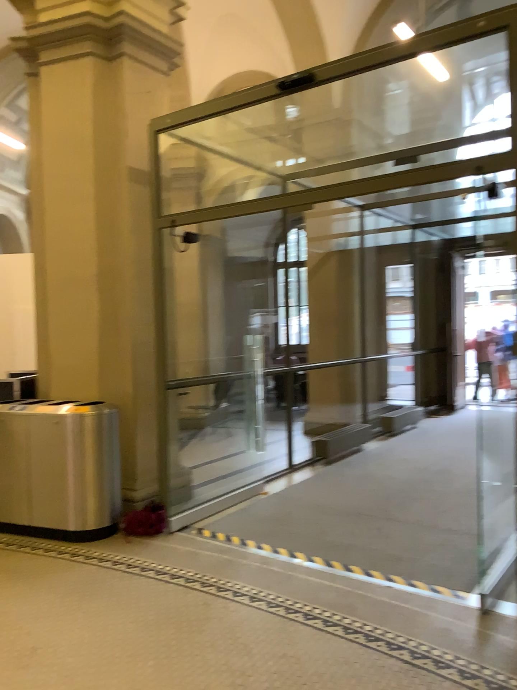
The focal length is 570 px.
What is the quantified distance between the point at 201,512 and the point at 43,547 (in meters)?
1.31

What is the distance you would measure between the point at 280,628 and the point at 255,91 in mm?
3509

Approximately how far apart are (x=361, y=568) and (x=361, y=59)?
321cm

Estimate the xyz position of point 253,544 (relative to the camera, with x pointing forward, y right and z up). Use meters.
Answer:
(4.17, -0.05, -1.46)

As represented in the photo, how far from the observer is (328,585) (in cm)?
347

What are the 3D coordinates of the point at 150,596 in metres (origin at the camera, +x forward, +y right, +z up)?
(3.40, -0.64, -1.49)

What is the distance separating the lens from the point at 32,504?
446cm

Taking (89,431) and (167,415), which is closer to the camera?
(89,431)

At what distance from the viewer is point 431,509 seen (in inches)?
187

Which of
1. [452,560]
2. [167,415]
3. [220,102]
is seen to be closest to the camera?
[452,560]

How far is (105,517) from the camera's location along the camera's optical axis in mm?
4441

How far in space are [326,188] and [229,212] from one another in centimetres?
85

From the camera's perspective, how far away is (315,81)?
3.80 meters

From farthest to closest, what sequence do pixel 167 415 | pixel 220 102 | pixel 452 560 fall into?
pixel 167 415, pixel 220 102, pixel 452 560

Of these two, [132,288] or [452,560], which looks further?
[132,288]

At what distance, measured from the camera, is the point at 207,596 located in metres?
3.37

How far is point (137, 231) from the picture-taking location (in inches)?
196

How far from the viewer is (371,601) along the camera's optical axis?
326 centimetres

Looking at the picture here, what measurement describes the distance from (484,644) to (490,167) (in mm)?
2477

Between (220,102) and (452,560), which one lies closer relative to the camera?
(452,560)

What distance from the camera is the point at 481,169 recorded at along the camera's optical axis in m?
3.19

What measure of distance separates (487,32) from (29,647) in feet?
13.2

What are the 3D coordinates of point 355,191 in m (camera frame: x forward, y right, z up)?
(3.66, 0.61, 0.96)
